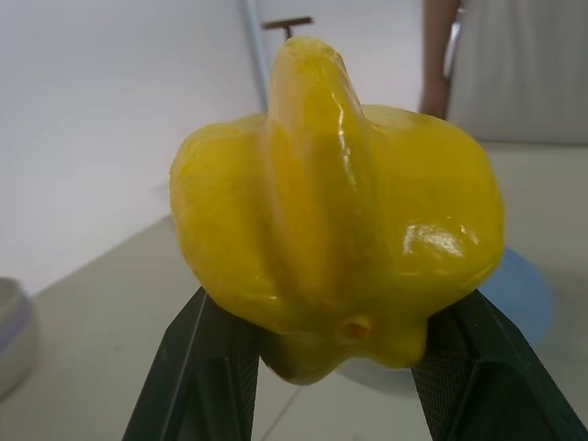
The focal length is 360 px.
Input: Which is the more distant of point column 486, row 50 and point column 308, row 66? Answer in a sentence.
Output: The farther one is point column 486, row 50.
Input: By how much does the camera's distance to point column 557, row 61 exceed its distance to point column 313, row 348? Use centimetres. Answer in a sentence.
Output: My estimate is 48.4 cm.
Input: Is it point column 219, row 34 or point column 225, row 160 that's closer to the camera? Tell me briefly.
Output: Going with point column 225, row 160.
Input: Please tell me the depth of point column 407, row 330 as seen from the camera. Use centimetres. Tell me briefly.
Output: About 6.4 cm from the camera.
